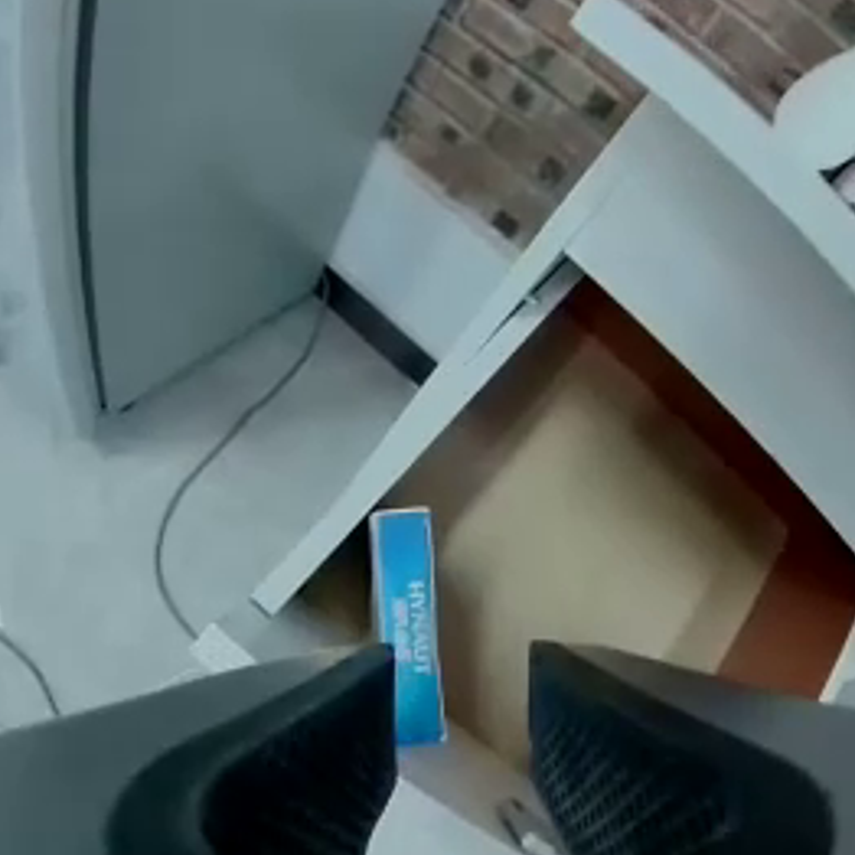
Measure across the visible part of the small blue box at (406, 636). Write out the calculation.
Actual span ≈ 8.2 cm
Opposite edges: (398, 511), (414, 746)
Apparent span = √((414 − 398)² + (746 − 511)²) = 236 px
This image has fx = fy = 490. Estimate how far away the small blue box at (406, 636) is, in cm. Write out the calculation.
Distance = focal length × actual span ÷ apparent span = 490 × 8.2 ÷ 236 = 17.0 cm
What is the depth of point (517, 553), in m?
0.329
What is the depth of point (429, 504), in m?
0.320
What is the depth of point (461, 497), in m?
0.327
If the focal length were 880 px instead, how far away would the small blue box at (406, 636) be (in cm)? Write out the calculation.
Distance = focal length × actual span ÷ apparent span = 880 × 8.2 ÷ 236 = 30.6 cm
